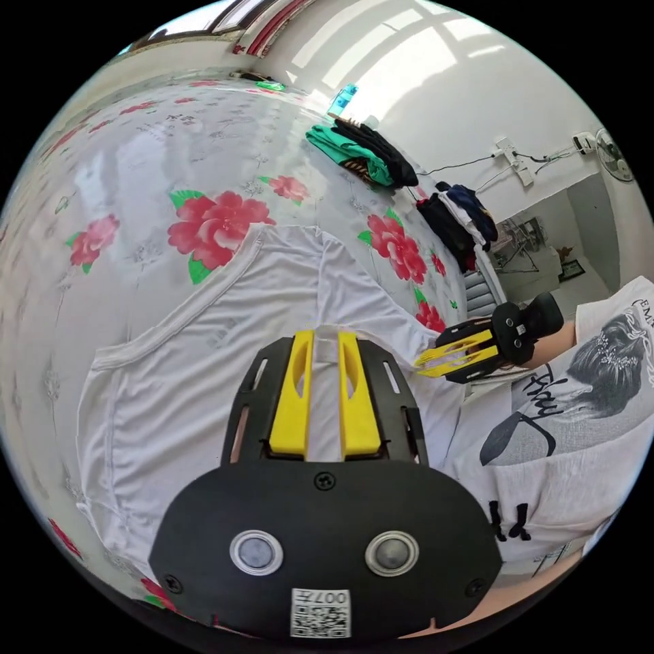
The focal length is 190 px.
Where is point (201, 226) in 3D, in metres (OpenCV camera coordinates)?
(-0.149, -0.123, 0.172)

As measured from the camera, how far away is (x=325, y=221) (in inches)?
11.19

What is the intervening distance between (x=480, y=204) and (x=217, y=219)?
765 millimetres

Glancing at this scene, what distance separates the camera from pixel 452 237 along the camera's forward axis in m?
0.547

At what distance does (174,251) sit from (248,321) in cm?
11.4

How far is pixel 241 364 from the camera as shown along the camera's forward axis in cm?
16.0

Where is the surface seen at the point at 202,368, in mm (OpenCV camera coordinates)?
(-109, 30, 142)

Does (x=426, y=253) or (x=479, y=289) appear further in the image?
(x=479, y=289)

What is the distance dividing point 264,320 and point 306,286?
0.068m

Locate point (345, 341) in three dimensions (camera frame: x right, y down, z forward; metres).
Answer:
(0.009, 0.005, 0.113)

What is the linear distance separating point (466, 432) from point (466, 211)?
0.641m

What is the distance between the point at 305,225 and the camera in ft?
0.844

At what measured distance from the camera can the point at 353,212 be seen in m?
0.335

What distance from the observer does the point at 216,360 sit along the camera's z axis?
150mm

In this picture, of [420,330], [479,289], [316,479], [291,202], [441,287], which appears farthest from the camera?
[479,289]

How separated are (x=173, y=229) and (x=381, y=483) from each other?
0.887ft

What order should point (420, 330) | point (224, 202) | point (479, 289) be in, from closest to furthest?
point (224, 202) < point (420, 330) < point (479, 289)

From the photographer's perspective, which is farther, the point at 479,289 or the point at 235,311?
the point at 479,289

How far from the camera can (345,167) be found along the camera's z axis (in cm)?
39.8

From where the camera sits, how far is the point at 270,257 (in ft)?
0.675

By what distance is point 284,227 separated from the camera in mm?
230

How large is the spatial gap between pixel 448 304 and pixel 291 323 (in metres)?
0.433

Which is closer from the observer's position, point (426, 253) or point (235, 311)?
point (235, 311)
